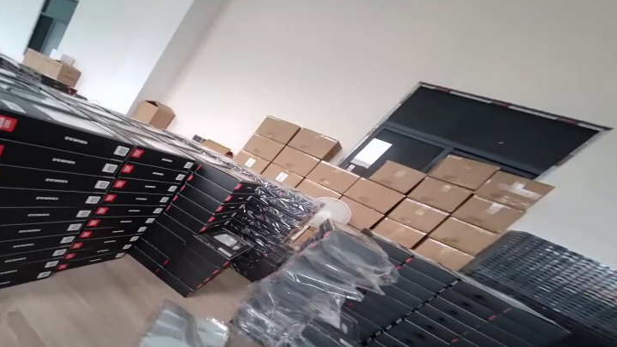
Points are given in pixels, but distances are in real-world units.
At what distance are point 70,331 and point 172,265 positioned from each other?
9.71 inches

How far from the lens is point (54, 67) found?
9.853ft

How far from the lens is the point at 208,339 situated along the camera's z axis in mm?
403

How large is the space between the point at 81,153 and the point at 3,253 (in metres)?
0.204

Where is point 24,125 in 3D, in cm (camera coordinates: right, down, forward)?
(-24.7, -6.5, 18.3)

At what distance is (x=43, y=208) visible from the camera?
23.5 cm

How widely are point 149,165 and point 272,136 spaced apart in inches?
87.68

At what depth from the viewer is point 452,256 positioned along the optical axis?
2399 millimetres

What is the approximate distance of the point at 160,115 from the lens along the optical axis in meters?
2.950

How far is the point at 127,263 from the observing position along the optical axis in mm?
475

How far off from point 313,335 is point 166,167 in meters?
0.451

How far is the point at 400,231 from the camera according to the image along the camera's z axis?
2.448m

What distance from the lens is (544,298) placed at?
8.363ft

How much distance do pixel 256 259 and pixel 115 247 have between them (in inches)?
16.47

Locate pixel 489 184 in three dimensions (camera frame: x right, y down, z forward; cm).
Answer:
(111.0, 13.0, 242.6)

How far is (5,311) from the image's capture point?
8.56 inches

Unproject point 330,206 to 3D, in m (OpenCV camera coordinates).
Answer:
(0.142, 0.319, 2.167)
